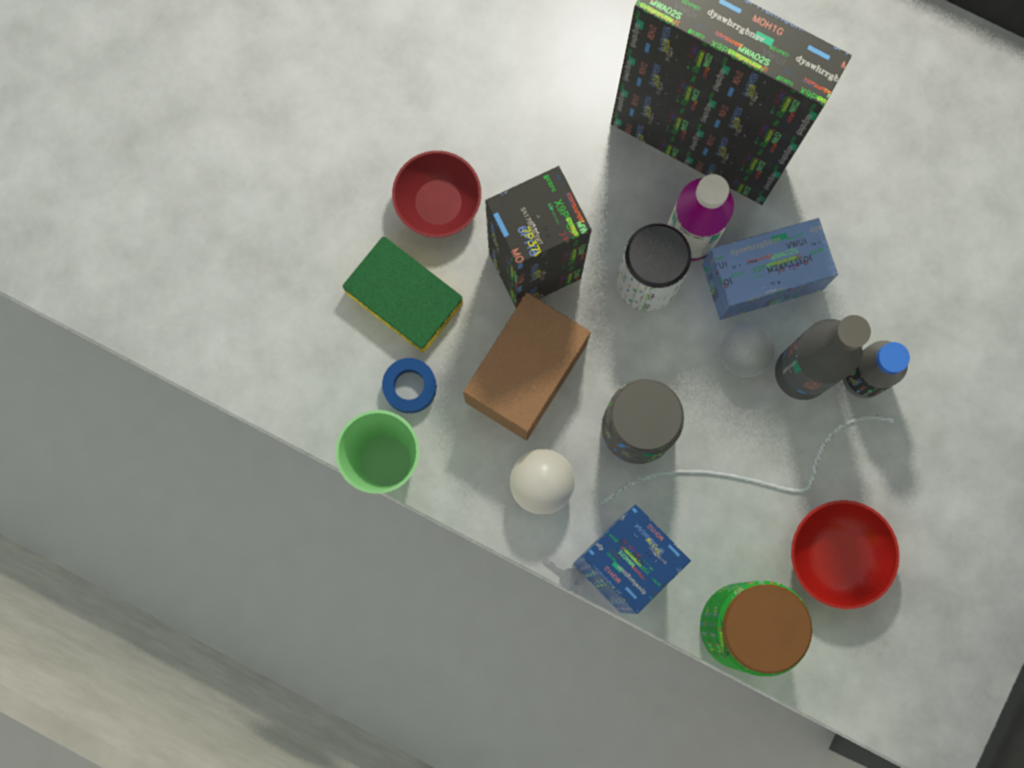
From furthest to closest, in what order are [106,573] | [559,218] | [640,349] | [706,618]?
[106,573], [640,349], [706,618], [559,218]

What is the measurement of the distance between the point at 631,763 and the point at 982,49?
1.114 metres

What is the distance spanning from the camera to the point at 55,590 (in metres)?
1.881

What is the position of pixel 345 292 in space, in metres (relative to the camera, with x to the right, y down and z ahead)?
(-0.178, -0.098, 1.521)

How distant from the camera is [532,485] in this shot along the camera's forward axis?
143.4 cm

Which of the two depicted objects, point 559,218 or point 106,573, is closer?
point 559,218

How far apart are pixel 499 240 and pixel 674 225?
200 mm

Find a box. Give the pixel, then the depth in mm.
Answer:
(723, 87), 1311 mm

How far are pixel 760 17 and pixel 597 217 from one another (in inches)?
13.76

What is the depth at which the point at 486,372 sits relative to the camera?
1435 mm

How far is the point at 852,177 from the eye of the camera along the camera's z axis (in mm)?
1549

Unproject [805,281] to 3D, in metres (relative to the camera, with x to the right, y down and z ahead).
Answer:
(0.300, -0.105, 1.457)

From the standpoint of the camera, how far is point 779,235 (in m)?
1.465

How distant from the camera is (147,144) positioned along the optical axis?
5.102ft

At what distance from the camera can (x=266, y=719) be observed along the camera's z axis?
1.745m

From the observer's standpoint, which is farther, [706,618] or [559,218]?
[706,618]

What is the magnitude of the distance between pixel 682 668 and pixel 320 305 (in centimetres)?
89.6

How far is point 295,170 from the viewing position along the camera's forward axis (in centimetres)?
155.1

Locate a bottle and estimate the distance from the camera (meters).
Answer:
(703,213), 1.391 meters
